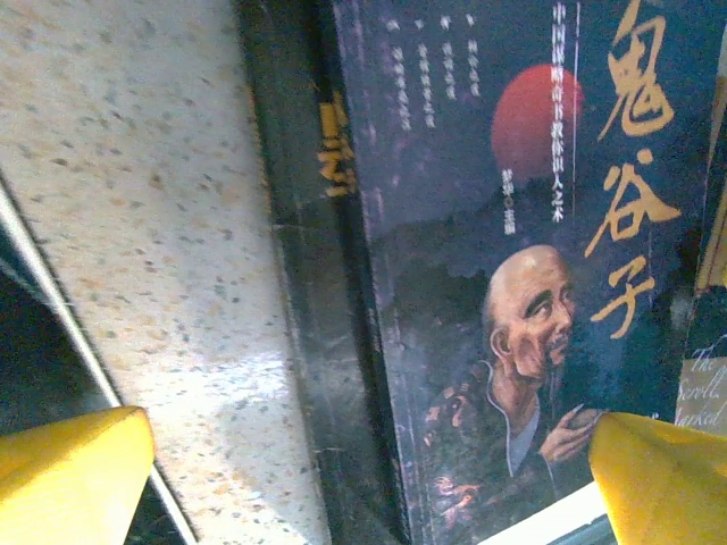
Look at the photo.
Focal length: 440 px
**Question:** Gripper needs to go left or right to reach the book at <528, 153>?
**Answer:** Confirmed: right.

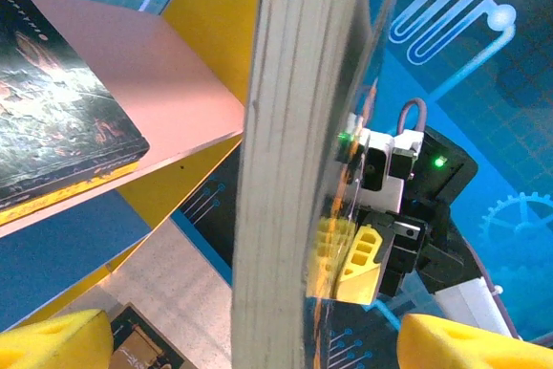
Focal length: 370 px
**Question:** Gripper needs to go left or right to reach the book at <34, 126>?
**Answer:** Confirmed: left.

